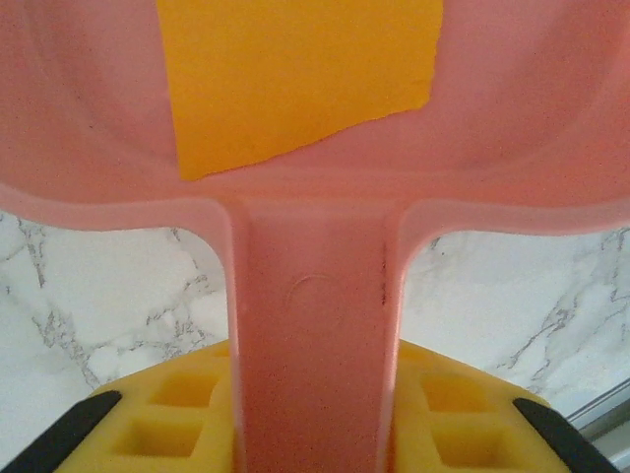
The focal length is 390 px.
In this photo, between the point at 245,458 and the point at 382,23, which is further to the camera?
the point at 382,23

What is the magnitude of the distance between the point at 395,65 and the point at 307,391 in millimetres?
70

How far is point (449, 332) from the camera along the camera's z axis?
13.7cm

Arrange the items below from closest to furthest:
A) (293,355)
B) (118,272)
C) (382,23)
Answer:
(293,355) → (382,23) → (118,272)

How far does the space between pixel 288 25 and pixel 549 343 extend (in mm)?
137

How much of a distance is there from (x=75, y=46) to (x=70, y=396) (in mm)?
135

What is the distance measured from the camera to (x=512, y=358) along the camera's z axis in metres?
0.142

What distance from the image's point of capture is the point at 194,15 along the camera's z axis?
0.273 ft

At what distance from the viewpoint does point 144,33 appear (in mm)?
85

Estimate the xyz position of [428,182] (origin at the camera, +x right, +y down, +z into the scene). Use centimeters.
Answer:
(2.6, -1.2, 8.6)

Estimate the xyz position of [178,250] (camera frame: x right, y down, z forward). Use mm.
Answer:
(-43, 5, 122)

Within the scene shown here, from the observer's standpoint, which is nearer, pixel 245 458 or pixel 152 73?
pixel 245 458

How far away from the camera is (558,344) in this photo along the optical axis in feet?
0.455

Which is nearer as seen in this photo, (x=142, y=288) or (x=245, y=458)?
(x=245, y=458)

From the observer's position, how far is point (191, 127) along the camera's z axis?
0.089 metres

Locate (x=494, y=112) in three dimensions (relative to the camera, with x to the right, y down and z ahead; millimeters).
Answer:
(42, -28, 88)

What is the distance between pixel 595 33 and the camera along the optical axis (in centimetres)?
8.0

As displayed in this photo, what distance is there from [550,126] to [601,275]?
6.9 centimetres

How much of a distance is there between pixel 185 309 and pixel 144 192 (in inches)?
2.53

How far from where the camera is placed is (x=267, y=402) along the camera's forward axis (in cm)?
6.1

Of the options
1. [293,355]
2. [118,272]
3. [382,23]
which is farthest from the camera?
[118,272]

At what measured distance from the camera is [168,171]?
9.0cm
